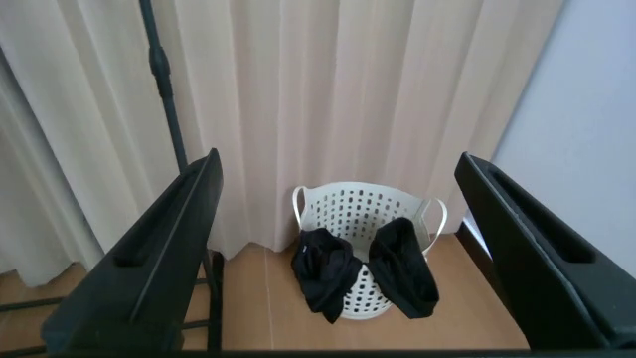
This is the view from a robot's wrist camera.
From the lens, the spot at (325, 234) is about 94 centimetres away.
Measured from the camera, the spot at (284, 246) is 129 centimetres away.
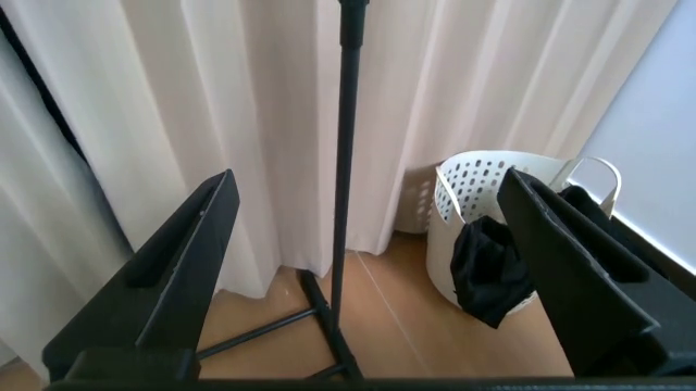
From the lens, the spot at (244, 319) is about 96 centimetres away.
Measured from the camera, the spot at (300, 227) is 91 centimetres away.
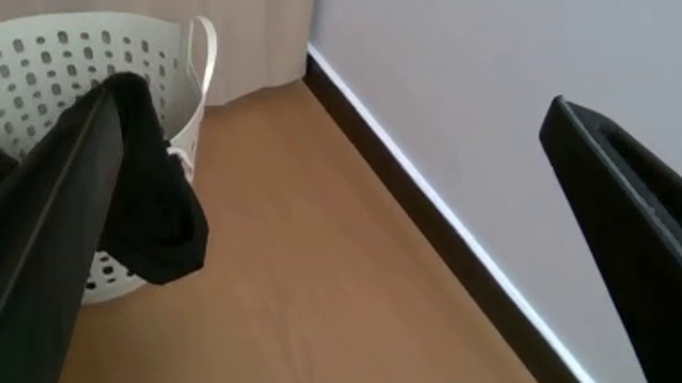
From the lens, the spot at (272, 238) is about 106 centimetres away.
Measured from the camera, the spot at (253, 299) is 98 centimetres away.
